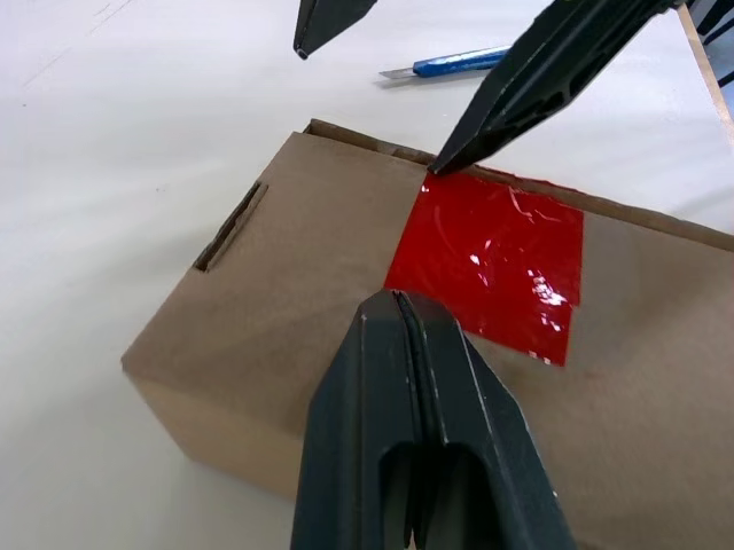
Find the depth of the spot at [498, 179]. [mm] Maybe 135mm.
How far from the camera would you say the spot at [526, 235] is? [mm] It's about 123mm away.
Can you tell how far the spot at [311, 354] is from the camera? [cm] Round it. That's 10cm.
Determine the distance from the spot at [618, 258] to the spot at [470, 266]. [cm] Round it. Around 4cm, point to point.
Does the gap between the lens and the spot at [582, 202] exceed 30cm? no
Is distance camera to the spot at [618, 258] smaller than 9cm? no
